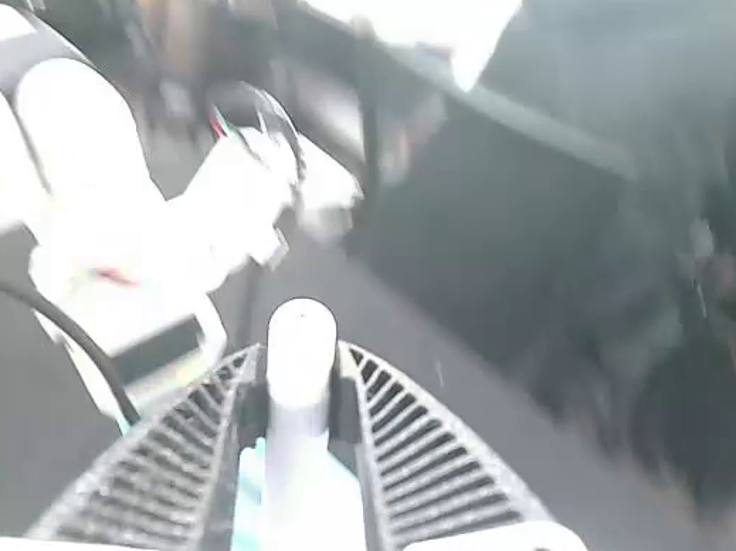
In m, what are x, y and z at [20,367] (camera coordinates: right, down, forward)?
(-0.239, 0.063, 0.438)

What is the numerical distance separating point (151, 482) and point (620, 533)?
0.470 m

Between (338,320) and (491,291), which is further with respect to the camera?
(491,291)

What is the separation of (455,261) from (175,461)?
0.758 m

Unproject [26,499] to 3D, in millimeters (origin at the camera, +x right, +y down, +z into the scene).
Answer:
(-193, 127, 363)

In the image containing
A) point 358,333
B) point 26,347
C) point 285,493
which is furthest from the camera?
point 358,333

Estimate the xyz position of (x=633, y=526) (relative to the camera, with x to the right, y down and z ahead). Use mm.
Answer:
(193, 183, 491)

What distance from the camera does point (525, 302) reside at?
805 mm

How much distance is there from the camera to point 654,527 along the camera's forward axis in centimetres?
49.7

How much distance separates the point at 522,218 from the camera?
30.32 inches

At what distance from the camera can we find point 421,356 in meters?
0.583

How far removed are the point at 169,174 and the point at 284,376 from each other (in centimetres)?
66.7

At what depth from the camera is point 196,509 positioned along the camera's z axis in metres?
0.087

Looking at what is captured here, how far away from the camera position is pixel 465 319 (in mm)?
852

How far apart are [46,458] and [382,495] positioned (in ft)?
1.202

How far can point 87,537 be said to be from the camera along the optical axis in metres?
0.081

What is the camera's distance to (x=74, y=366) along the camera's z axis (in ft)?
1.486

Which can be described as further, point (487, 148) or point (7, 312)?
point (487, 148)

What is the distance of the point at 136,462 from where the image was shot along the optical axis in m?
0.093

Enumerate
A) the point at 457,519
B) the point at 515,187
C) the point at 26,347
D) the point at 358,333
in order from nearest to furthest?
the point at 457,519 < the point at 26,347 < the point at 358,333 < the point at 515,187

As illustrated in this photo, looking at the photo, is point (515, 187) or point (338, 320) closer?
point (338, 320)

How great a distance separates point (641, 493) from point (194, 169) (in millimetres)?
572

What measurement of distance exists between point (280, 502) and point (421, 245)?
739 millimetres
